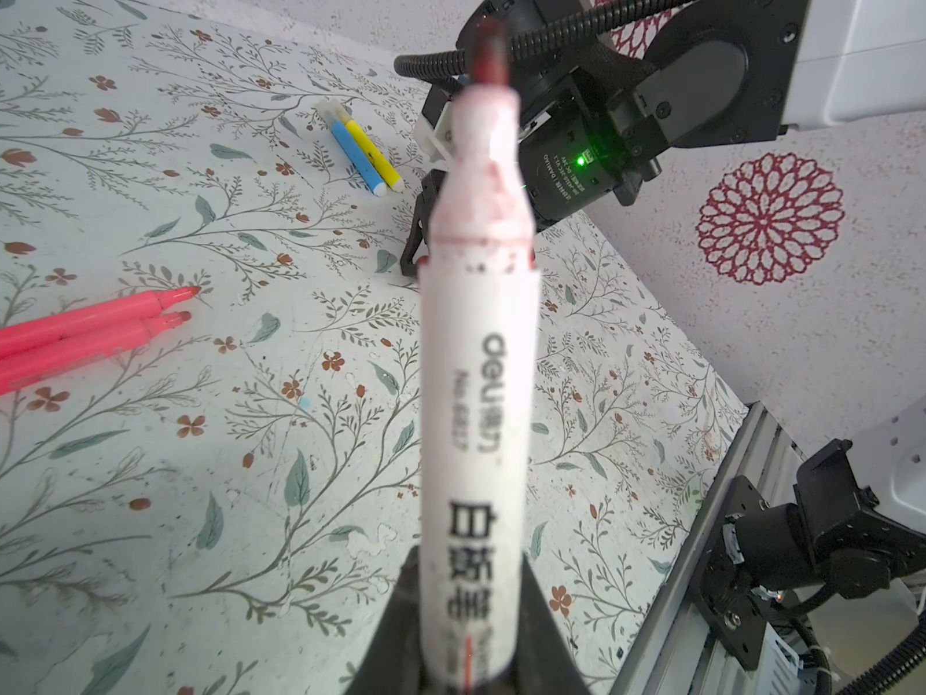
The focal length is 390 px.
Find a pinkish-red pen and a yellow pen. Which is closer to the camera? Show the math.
Pinkish-red pen: pixel (25, 341), depth ≈ 19.7 cm
Yellow pen: pixel (388, 172), depth ≈ 43.1 cm
Comparison: 19.7 < 43.1
Closer: pinkish-red pen
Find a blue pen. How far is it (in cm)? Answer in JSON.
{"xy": [326, 107], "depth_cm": 44.7}
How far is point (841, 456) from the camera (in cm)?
31.0
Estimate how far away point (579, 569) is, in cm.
29.7
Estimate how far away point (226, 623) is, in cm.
18.6
